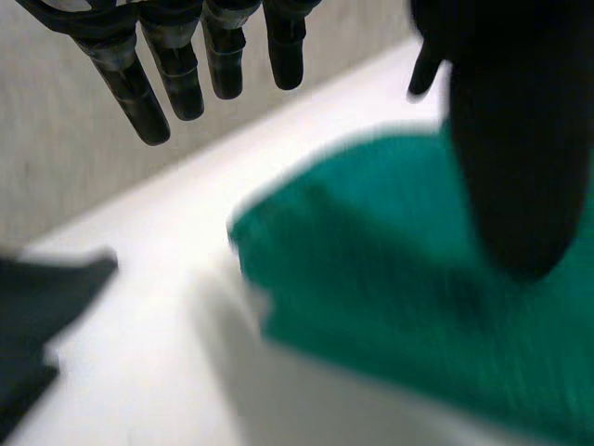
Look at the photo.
**Between pixel (121, 300) and pixel (306, 36), how much farther out is the latter? (in centimeters) Round it.**
41 cm farther.

